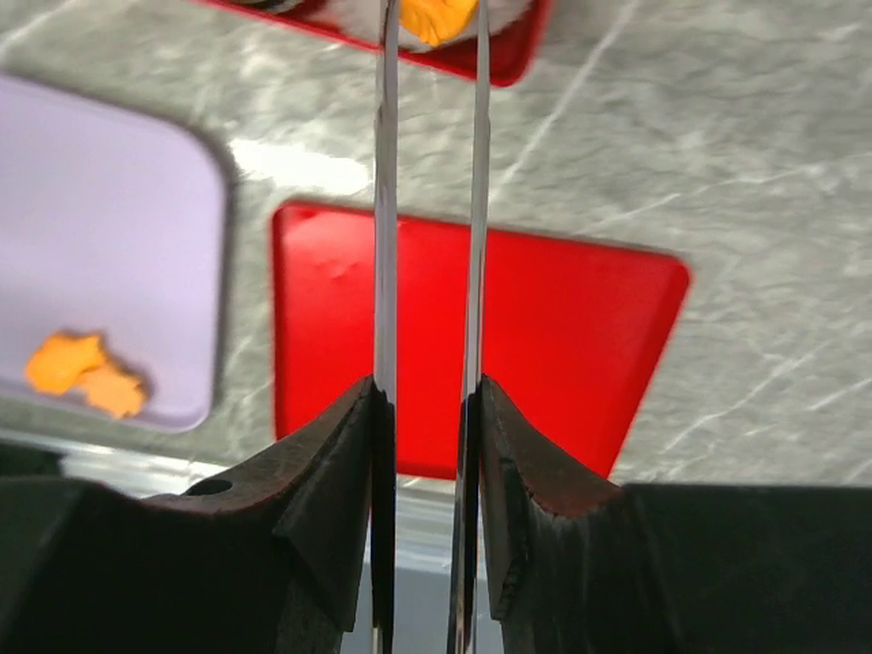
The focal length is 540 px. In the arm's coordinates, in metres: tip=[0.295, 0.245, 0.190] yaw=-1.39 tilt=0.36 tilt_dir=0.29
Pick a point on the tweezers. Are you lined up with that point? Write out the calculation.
Tweezers: at (383, 534)
Spot straight below the gripper: (452, 200)
Offset right in the picture: about -0.008 m
Offset up in the picture: about -0.016 m
Picture right, in the arm's axes = (cos(yaw), sin(yaw)) = (cos(-1.39), sin(-1.39)) = (0.180, -0.984)
Picture up, in the arm's axes = (-sin(yaw), cos(yaw)) = (0.984, 0.180)
Move = offset right * picture right + offset up * picture up = -0.008 * (0.180, -0.984) + (-0.016) * (0.984, 0.180) = (-0.017, 0.005) m
Goal = tip + move = (0.295, 0.245) + (-0.017, 0.005) = (0.278, 0.250) m
Distance to move = sqrt((-0.017)^2 + 0.005^2) = 0.018 m
Lined up (within 0.02 m)? 0.018 < 0.02, so yes
